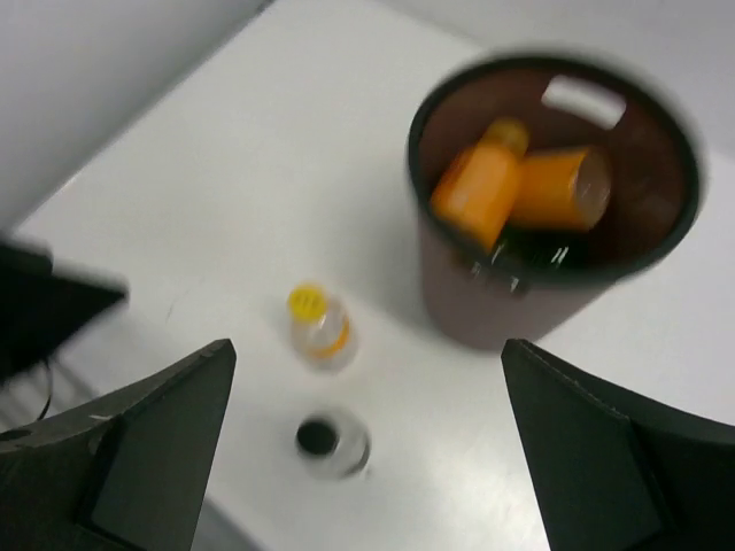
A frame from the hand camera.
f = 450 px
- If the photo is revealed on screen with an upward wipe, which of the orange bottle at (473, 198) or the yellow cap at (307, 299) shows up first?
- The yellow cap
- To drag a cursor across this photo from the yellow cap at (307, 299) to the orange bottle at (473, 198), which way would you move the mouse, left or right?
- Right
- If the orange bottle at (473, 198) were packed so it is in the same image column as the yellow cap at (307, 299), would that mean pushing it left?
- Yes
